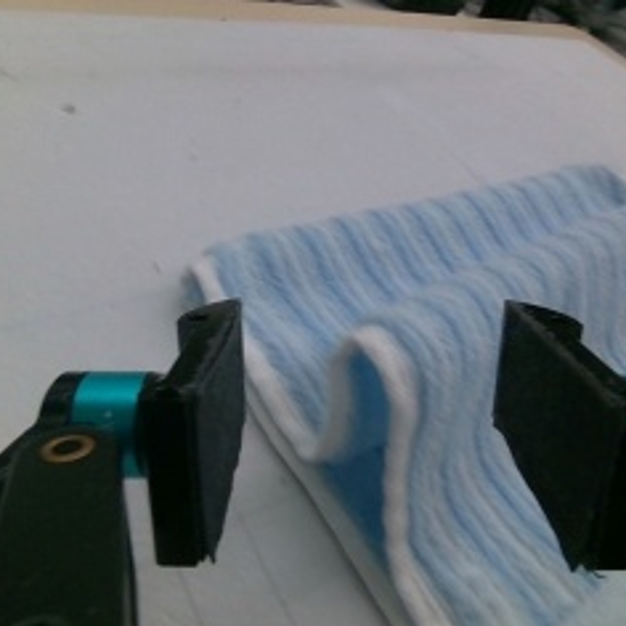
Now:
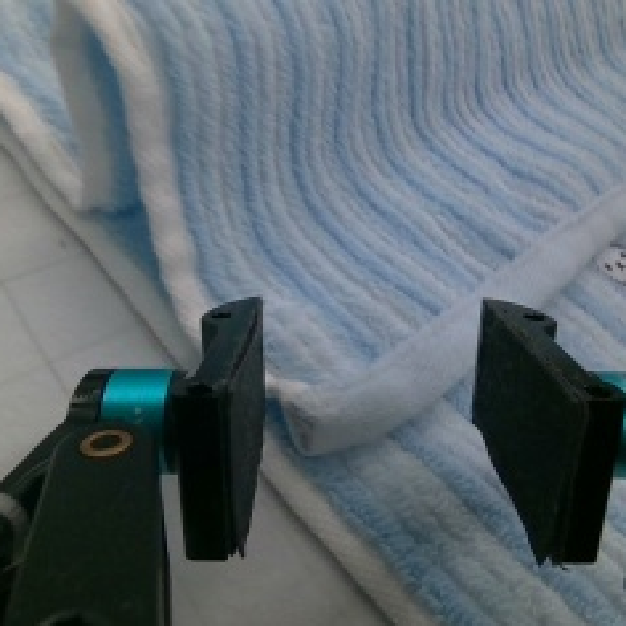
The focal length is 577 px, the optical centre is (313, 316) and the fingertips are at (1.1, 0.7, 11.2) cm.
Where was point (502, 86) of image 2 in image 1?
out of view
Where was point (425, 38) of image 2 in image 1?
[576, 300]
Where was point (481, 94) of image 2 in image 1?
[611, 339]
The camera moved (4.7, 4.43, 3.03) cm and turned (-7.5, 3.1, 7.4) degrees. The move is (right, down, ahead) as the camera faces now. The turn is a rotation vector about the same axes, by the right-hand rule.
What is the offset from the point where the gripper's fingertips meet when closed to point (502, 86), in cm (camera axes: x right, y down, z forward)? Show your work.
In image 1: out of view, so can't triangulate
Depth ≈ 20.6 cm
Right of the camera = (x - centre x) × depth / focal length = (502 - 313) × 20.6 / 577 = 6.7 cm
Down from the camera = (y - centre y) × depth / focal length = (86 - 316) × 20.6 / 577 = -8.2 cm
Offset = (right, down, depth) - fingertips = (6.7, -8.2, 20.6) - (1.1, 0.7, 11.2) = (5.6, -8.9, 9.4) cm
Between the fingers? no
